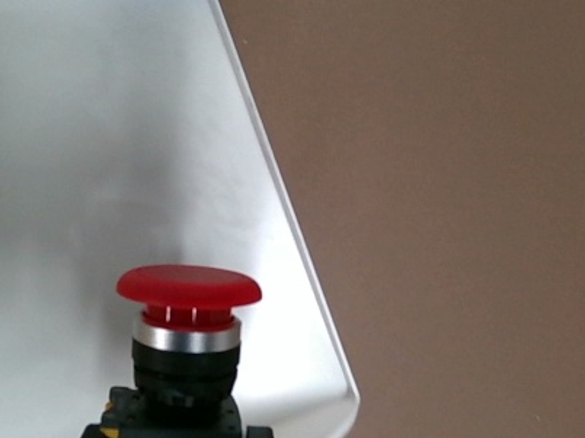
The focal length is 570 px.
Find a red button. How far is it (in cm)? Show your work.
Pixel: (188, 297)
Endpoints: (121, 295), (257, 300)
Span in the image = √((257 − 121)² + (300 − 295)²) = 136 px
Physical span ≈ 3.6 cm
Distance = focal length × physical span ÷ span in the image = 570 × 3.6 ÷ 136 = 15.1 cm
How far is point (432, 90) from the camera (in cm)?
37.9
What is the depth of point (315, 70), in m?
0.374
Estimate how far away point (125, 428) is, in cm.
14.2
